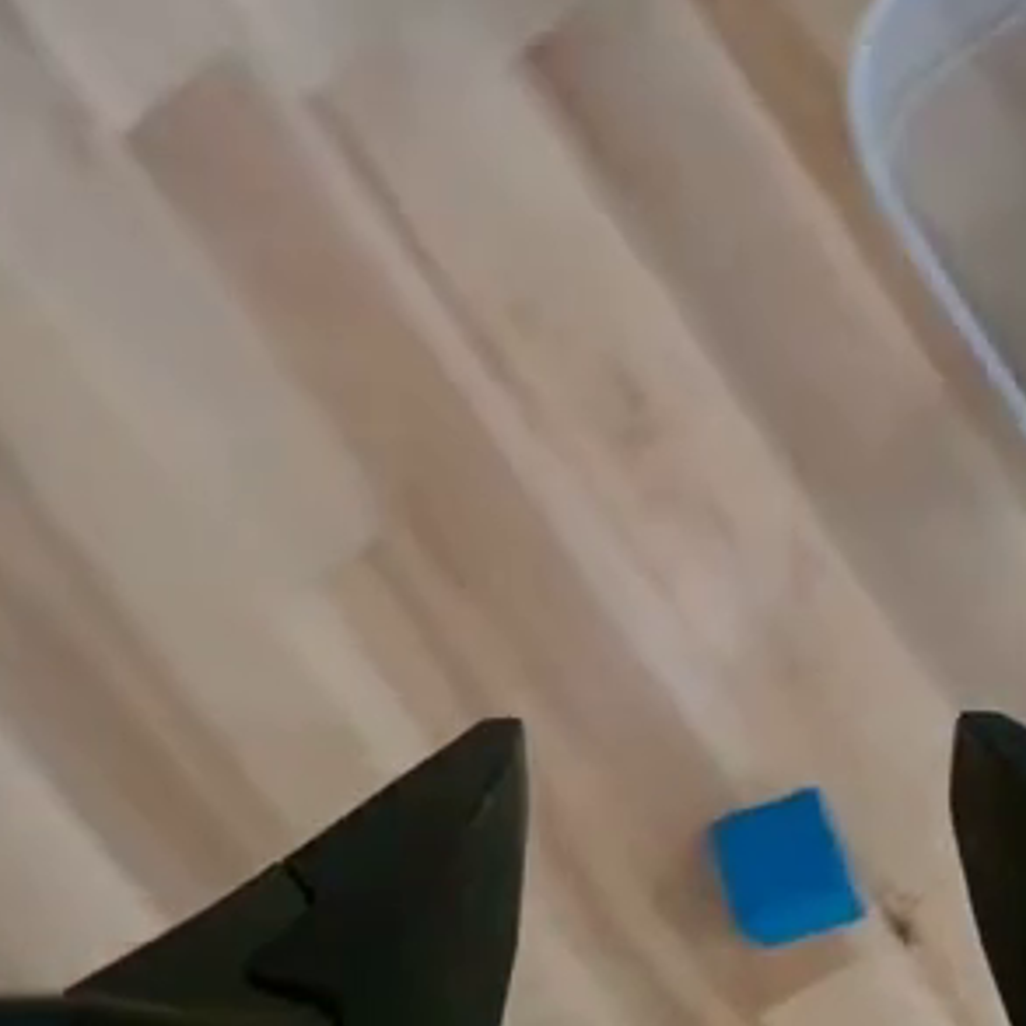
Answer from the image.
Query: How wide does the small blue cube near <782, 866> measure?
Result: 3.2 centimetres
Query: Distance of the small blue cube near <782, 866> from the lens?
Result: 29.6 centimetres
